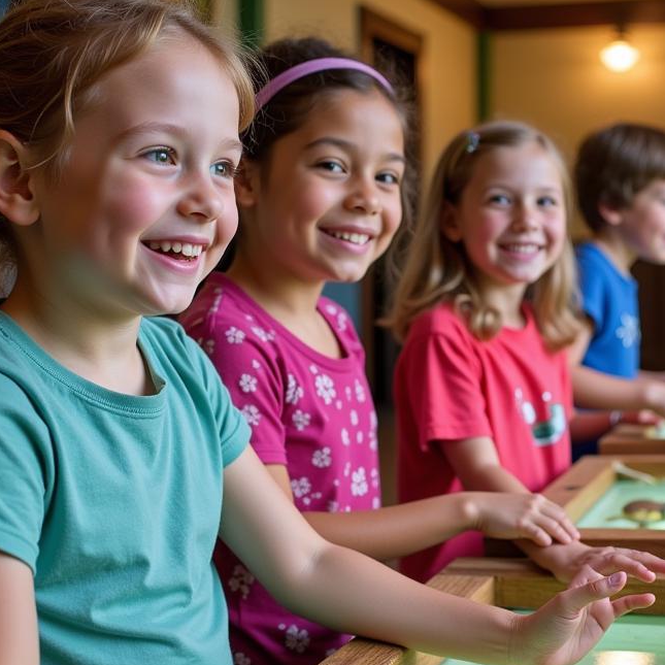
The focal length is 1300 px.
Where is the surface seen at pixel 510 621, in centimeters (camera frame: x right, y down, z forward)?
(15, 24, 108)

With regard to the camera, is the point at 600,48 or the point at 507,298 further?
the point at 600,48

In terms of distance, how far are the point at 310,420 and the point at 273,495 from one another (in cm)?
39

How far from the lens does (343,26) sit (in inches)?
334

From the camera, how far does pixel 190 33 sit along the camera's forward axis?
3.62 ft

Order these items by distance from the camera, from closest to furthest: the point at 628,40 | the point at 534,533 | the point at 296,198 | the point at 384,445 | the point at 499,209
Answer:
the point at 534,533 < the point at 296,198 < the point at 499,209 < the point at 384,445 < the point at 628,40

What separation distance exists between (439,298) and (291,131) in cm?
57

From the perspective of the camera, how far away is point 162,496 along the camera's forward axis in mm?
1067

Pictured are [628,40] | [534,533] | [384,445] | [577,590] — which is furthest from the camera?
[628,40]

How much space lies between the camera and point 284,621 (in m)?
1.48

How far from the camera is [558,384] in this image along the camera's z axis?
236 centimetres

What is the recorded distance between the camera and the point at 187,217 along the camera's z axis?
103 centimetres

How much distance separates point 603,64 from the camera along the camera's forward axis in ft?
36.9

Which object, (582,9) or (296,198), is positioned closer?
(296,198)

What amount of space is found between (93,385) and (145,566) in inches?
5.9

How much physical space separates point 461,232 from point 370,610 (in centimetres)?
123

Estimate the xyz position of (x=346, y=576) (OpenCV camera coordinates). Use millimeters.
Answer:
(13, 222, 1171)

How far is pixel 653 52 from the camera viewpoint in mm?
11164

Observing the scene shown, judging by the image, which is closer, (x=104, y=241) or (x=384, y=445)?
(x=104, y=241)

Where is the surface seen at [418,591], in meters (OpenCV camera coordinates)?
(0.08, 0.23, 1.13)

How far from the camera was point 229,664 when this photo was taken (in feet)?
3.79

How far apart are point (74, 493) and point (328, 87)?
89cm

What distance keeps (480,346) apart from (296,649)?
78 centimetres
